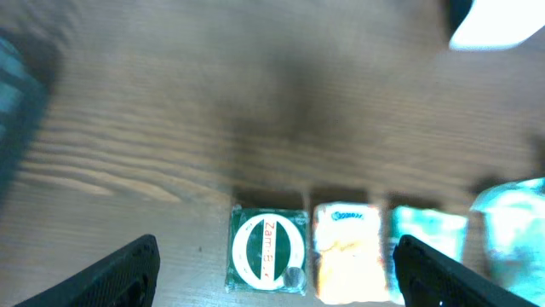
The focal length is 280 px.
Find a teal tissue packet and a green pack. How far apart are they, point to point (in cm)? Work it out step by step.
Teal tissue packet: at (438, 227), depth ≈ 21.9 cm
Green pack: at (267, 234), depth ≈ 21.7 cm
Offset in the image plane ≈ 13.6 cm
Depth offset = 21.9 − 21.7 = 0.2 cm
Distance = √(offset in the image plane² + depth offset²) = √(13.6² + 0.2²) = 13.6 cm
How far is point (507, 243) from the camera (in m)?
0.232
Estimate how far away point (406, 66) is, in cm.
29.0
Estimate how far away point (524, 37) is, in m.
0.291
